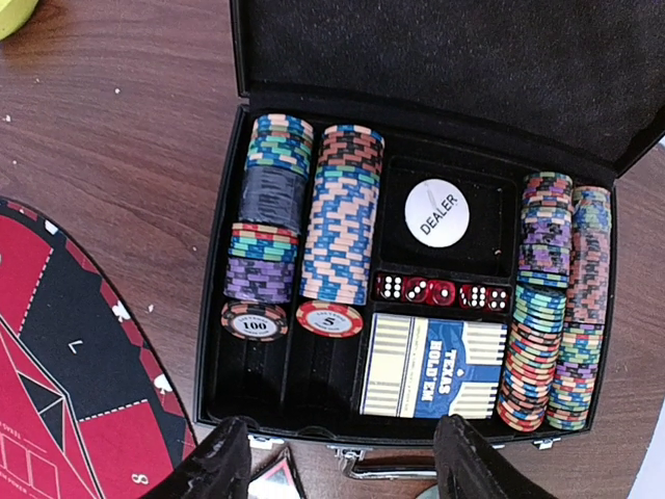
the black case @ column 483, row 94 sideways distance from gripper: Right 9 centimetres
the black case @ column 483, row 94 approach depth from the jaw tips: 15 centimetres
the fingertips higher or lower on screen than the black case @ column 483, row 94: Lower
